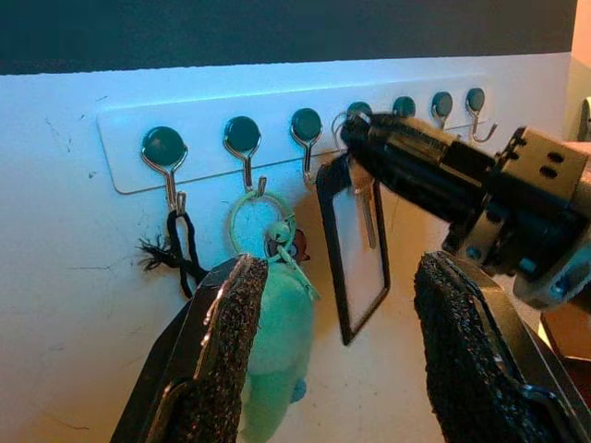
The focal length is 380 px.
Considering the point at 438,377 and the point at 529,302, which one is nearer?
the point at 438,377

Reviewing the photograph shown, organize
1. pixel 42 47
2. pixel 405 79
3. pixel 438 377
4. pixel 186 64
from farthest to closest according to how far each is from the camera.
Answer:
pixel 405 79, pixel 186 64, pixel 42 47, pixel 438 377

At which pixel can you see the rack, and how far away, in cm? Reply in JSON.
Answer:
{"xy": [121, 151], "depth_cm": 17.3}

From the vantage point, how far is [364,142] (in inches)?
7.12

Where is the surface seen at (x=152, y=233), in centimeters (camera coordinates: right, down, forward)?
(-7.2, 0.7, 18.8)

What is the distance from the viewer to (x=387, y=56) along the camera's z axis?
248 millimetres

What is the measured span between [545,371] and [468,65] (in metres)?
0.286

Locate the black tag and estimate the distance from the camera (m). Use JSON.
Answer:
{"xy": [356, 249], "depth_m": 0.222}

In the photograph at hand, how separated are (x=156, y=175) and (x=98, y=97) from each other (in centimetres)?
4.2

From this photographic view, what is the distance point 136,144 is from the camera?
176 mm

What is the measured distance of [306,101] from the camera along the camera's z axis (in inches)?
8.69

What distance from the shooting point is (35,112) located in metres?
0.154

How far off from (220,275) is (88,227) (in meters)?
0.110

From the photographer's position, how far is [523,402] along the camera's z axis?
62mm

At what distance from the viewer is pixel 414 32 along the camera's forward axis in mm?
257

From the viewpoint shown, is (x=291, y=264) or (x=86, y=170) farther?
(x=291, y=264)

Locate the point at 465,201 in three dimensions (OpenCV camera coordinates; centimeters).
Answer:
(7.4, -0.7, 16.2)

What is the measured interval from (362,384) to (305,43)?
248 millimetres

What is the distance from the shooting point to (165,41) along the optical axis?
0.177 meters
